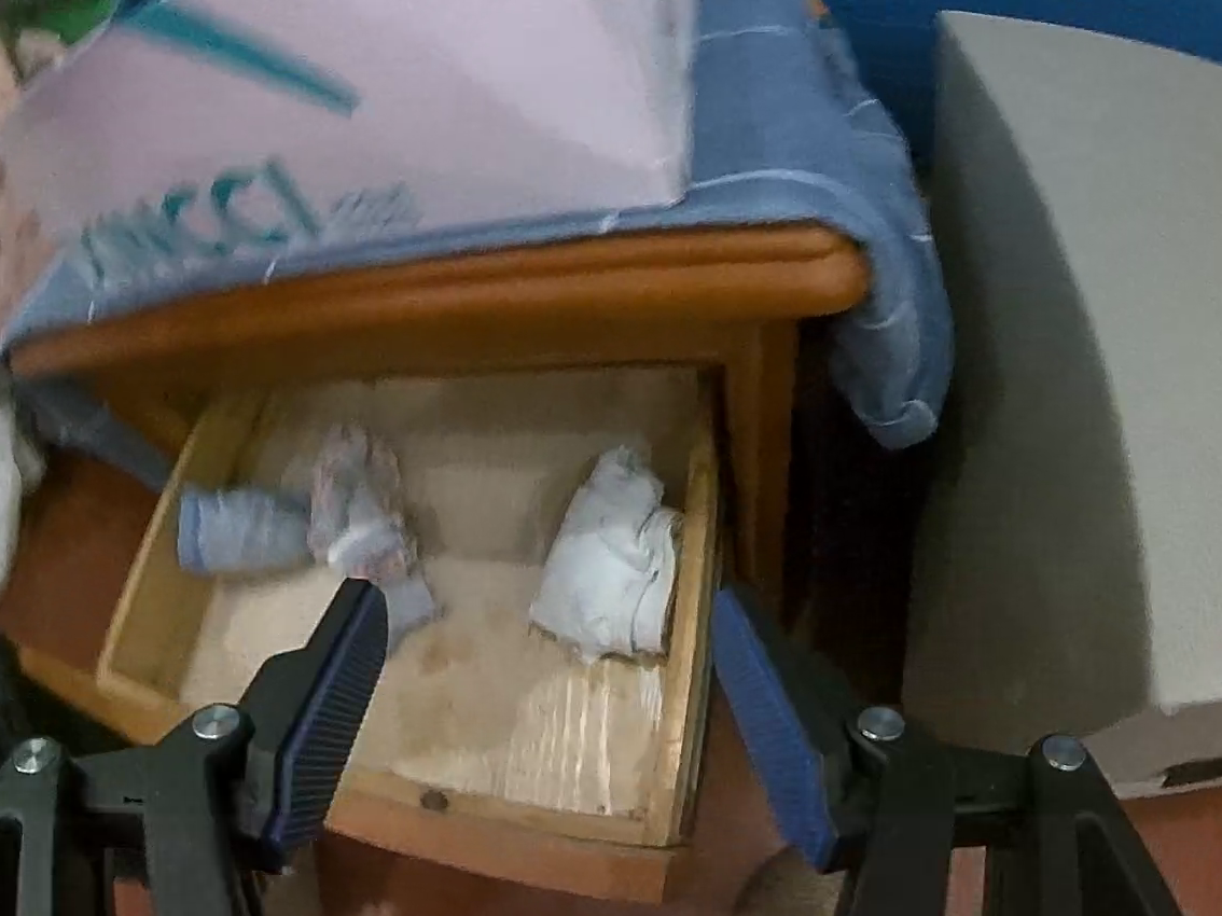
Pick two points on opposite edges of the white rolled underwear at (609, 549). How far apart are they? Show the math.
Physical size ≈ 11.6 cm
Opposite edges: (592, 657), (626, 446)
Size in pixels = sqrt((626 - 592)^2 + (657 - 446)^2) = 214 px
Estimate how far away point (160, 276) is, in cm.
26.4
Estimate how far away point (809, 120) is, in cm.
20.5
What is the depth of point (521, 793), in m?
0.305
